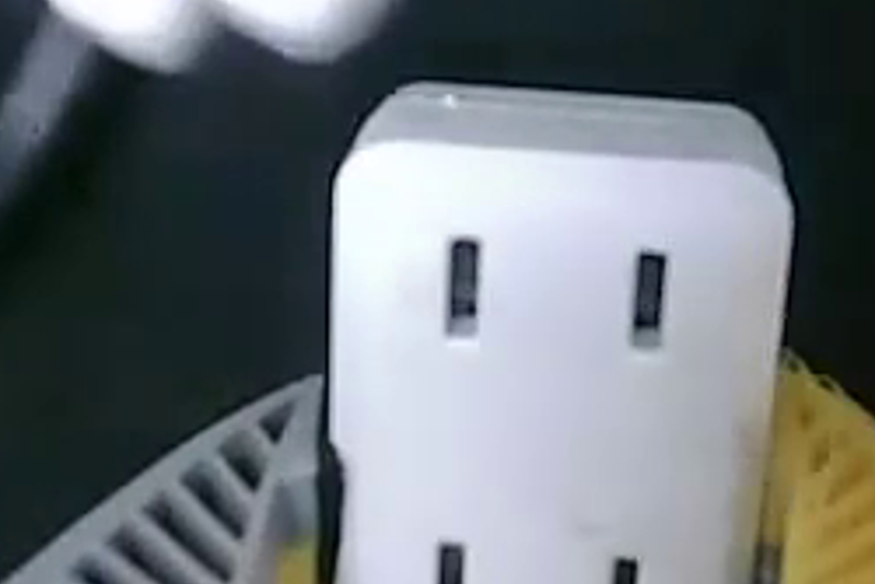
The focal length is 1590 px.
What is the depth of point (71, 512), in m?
0.126
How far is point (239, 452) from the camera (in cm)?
11.6
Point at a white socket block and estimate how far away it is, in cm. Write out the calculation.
Position in the image: (558, 278)
Edge pixels: (338, 449), (760, 480)
Size in pixels = sqrt((760 - 338)^2 + (480 - 449)^2) = 423 px
Real size: about 3.1 cm
Depth = focal length * real size / size in pixels = 1590 * 3.1 / 423 = 11.7 cm
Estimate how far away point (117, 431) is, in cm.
12.3
